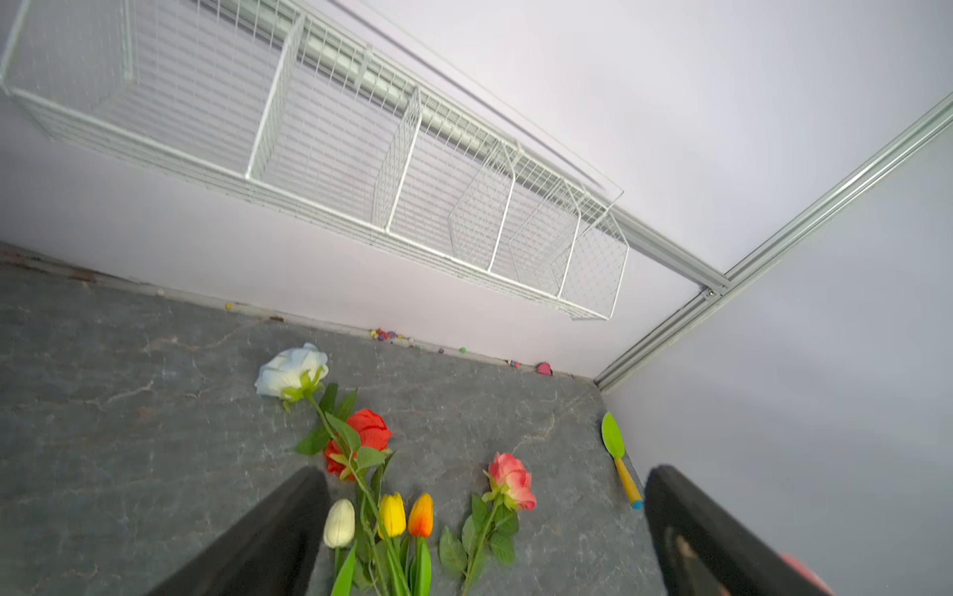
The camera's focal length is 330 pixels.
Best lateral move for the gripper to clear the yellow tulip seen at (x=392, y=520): right.
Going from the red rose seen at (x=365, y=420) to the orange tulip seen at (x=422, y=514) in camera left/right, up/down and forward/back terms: 7.8 cm to the right, 10.9 cm down and 1.4 cm back.
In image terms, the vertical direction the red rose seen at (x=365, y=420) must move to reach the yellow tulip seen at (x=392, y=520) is down.
